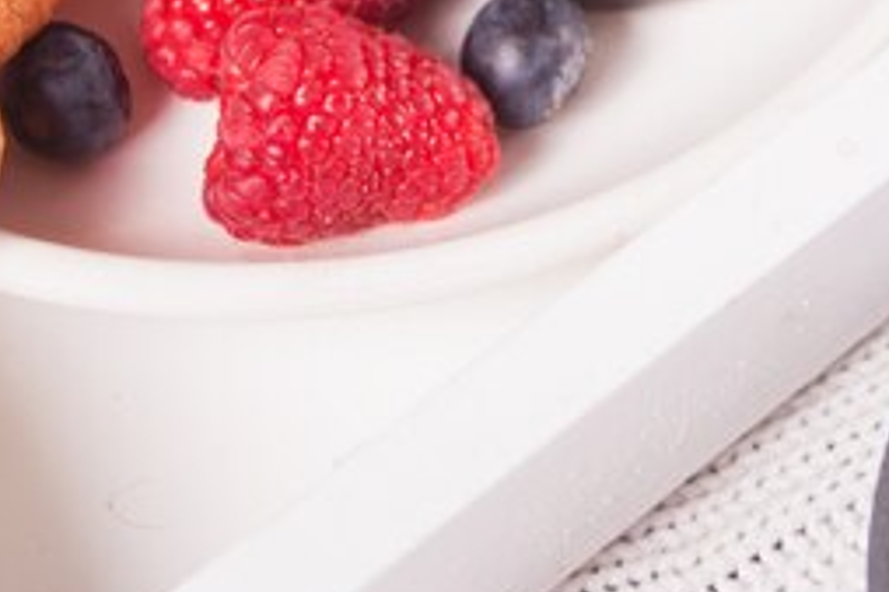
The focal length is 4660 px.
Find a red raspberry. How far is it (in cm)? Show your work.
Location: (337, 131)
Edge pixels: (218, 120), (495, 138)
Span in the image = sqrt((495 - 218)**2 + (138 - 120)**2) = 278 px
Actual span ~ 2.7 cm
Depth = focal length * actual span / span in the image = 4660 * 2.7 / 278 = 45.3 cm
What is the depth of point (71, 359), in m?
0.476
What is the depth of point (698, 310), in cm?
44.7
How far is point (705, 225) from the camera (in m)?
0.452
